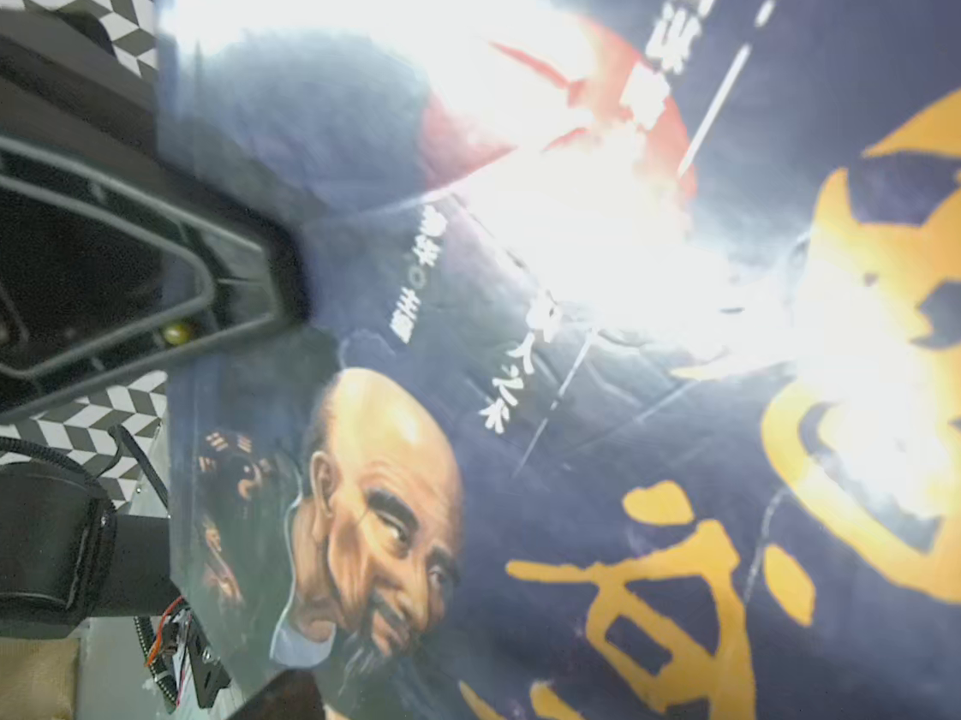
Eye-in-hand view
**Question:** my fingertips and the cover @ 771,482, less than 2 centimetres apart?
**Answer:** No.

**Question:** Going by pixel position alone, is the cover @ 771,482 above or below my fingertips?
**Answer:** Above.

